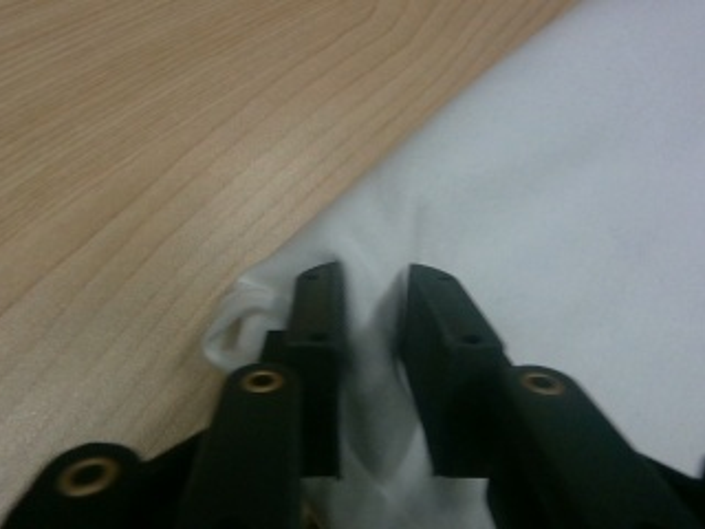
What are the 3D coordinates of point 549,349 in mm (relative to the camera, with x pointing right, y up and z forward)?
(42, -18, 106)

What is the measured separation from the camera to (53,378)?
0.098m

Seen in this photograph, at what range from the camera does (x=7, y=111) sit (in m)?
0.129

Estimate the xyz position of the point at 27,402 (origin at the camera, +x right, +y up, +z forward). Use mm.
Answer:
(-68, -29, 95)

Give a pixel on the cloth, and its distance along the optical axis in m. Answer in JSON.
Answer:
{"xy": [606, 166], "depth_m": 0.154}

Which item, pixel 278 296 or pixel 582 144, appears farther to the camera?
pixel 582 144

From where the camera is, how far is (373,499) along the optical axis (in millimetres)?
83

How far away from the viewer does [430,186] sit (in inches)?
5.04

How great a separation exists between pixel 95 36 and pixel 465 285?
14.1 cm

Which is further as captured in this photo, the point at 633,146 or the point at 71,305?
the point at 633,146

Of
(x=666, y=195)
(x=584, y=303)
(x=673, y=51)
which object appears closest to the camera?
(x=584, y=303)

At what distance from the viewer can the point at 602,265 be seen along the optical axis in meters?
0.128

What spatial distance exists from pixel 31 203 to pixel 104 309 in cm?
3.7

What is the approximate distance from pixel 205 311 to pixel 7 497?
0.051 metres

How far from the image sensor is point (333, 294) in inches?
3.45

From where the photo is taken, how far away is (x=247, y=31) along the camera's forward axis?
0.544 ft

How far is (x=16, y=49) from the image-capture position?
0.462 feet

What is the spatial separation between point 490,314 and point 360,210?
3.9 centimetres
